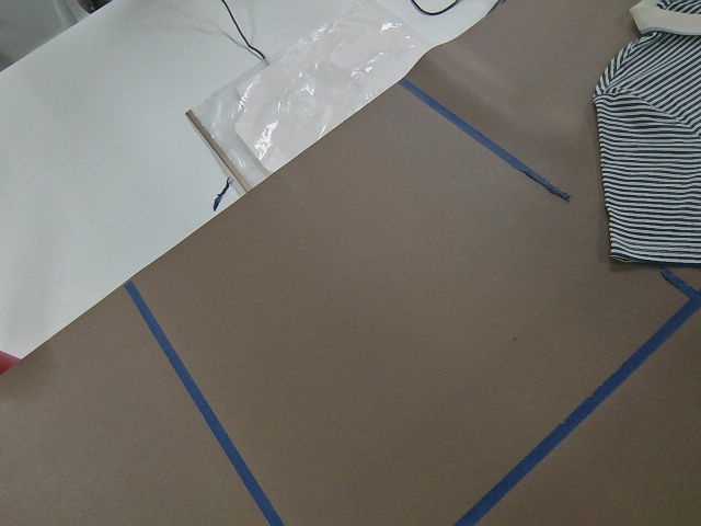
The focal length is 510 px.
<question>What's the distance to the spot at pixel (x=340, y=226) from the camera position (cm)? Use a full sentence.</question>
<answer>The spot at pixel (x=340, y=226) sits 55.0 centimetres from the camera.</answer>
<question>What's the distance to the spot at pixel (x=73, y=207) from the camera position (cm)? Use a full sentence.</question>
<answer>The spot at pixel (x=73, y=207) sits 77.3 centimetres from the camera.</answer>
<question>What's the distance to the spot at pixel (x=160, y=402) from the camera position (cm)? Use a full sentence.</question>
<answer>The spot at pixel (x=160, y=402) sits 49.7 centimetres from the camera.</answer>
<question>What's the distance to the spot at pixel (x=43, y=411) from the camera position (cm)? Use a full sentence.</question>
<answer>The spot at pixel (x=43, y=411) sits 51.5 centimetres from the camera.</answer>
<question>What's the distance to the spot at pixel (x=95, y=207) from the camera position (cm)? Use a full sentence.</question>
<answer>The spot at pixel (x=95, y=207) sits 76.5 centimetres from the camera.</answer>
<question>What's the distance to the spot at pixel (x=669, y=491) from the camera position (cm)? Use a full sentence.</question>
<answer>The spot at pixel (x=669, y=491) sits 38.7 centimetres from the camera.</answer>
